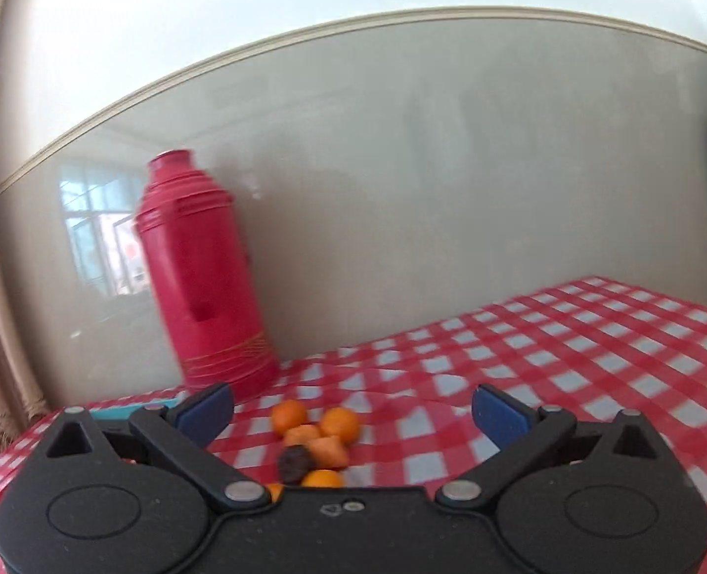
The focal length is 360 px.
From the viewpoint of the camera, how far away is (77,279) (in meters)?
0.588

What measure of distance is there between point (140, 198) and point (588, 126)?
85.4 centimetres

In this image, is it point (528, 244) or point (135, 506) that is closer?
point (135, 506)

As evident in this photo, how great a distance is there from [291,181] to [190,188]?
0.607 feet

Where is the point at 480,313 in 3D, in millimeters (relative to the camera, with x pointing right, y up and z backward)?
(204, -43, -571)

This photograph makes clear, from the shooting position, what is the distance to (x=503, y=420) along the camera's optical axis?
0.341ft

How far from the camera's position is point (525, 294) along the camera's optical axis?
0.609 meters

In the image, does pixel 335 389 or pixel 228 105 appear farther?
pixel 228 105

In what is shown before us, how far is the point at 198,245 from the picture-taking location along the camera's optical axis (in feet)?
1.419

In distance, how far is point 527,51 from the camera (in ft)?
1.778

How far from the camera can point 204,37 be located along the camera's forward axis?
53.0 cm

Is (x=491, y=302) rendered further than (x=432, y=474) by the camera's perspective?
Yes

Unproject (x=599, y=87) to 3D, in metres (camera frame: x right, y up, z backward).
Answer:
(0.505, 0.417, -0.552)

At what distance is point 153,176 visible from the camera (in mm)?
453

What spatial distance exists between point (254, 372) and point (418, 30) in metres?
0.629

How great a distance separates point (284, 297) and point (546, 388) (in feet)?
1.396

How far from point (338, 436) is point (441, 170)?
17.94 inches

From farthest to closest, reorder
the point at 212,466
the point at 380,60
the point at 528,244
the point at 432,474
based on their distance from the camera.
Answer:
the point at 528,244
the point at 380,60
the point at 432,474
the point at 212,466

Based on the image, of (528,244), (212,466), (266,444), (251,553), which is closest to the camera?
(251,553)

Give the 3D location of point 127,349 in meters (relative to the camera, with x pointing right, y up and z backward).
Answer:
(-0.437, -0.118, -0.609)

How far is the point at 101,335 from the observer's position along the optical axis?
1.982 feet

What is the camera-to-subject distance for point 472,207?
0.588 meters

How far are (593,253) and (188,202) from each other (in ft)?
2.272
